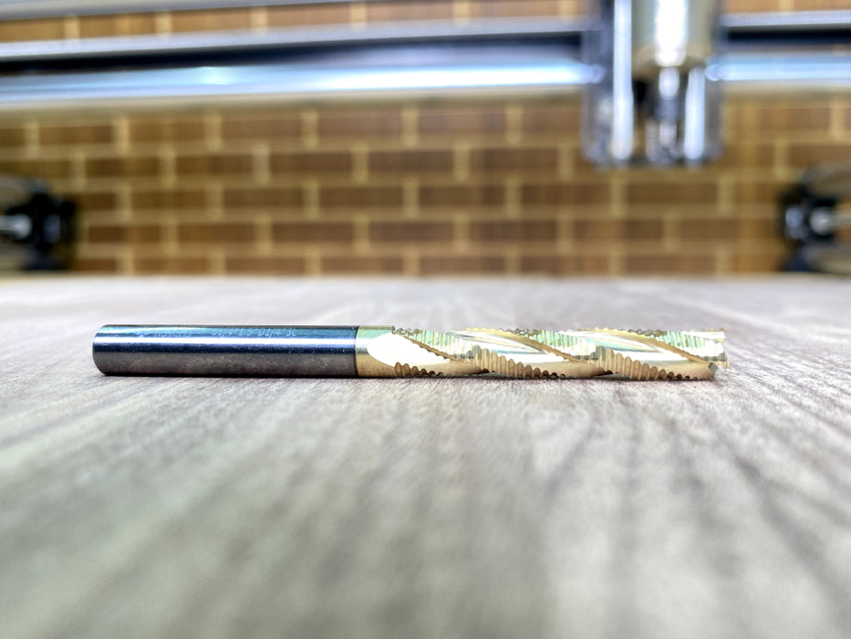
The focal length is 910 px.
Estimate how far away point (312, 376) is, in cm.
11.1
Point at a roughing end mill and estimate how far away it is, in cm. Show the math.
Position in the image: (407, 352)
Edges: (92, 352), (726, 357)
Size in the image = √((726 − 92)² + (357 − 352)²) = 634 px
Physical size ≈ 7.6 cm
Distance = focal length × physical size / size in the image = 910 × 7.6 / 634 = 10.9 cm
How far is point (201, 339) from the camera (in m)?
0.111
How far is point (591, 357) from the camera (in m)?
0.106
